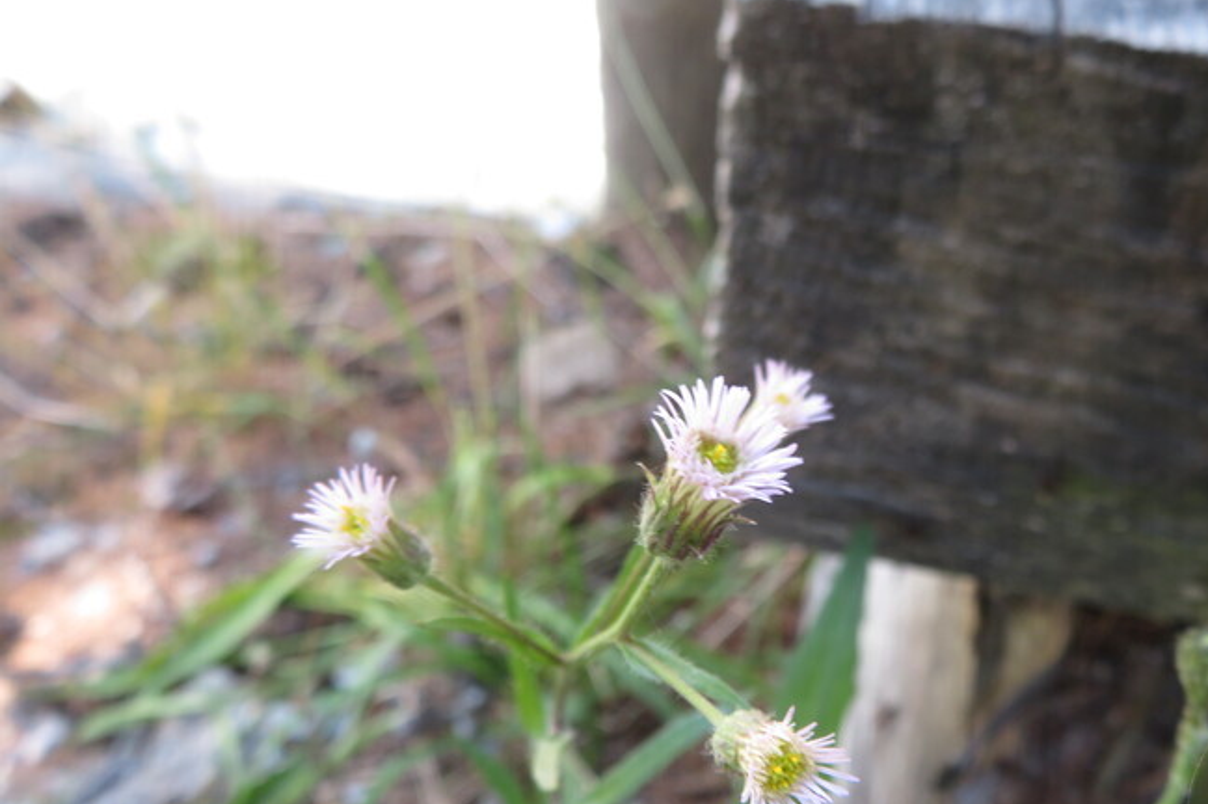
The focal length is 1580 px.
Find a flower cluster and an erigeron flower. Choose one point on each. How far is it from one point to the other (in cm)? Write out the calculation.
Flower cluster: pixel (674, 529), depth ≈ 17.2 cm
Erigeron flower: pixel (780, 769), depth ≈ 17.1 cm
Gap across the image ≈ 2.8 cm
Depth gap = 17.2 - 17.1 = 0.1 cm
Total distance = √(gap across the image² + depth gap²) = √(2.8² + 0.1²) = 2.8 cm
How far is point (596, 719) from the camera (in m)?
0.35
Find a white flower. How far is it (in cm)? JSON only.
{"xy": [724, 442], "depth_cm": 17.0}
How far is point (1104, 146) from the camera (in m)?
0.23
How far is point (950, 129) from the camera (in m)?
0.23
